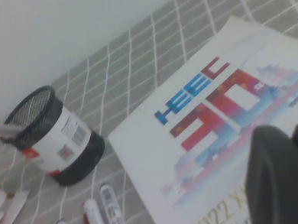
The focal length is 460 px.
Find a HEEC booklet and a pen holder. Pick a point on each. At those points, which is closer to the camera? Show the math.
HEEC booklet: pixel (213, 142), depth ≈ 41.1 cm
Pen holder: pixel (53, 137), depth ≈ 54.1 cm
Compare the depths: 41.1 < 54.1
Answer: HEEC booklet
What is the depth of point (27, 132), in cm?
53.2
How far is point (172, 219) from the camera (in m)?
0.382
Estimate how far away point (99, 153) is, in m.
0.566
